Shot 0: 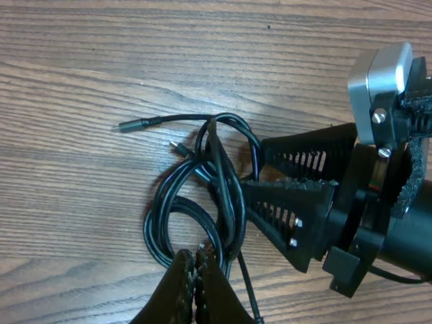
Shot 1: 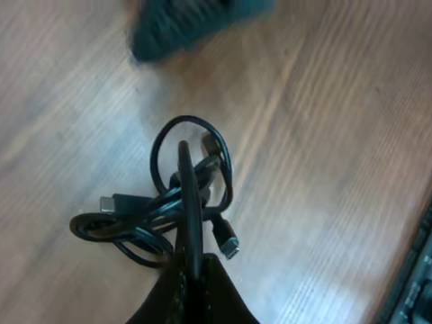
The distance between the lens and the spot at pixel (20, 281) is 0.227 meters.
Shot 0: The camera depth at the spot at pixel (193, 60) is 0.275 meters.
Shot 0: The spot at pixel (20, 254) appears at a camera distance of 0.229 meters.
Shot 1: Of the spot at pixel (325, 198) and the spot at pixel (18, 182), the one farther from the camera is the spot at pixel (325, 198).
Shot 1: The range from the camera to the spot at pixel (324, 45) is 0.317 meters.
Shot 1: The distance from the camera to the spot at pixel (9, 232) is 0.230 meters.
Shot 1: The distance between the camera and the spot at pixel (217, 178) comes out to 0.274 meters.
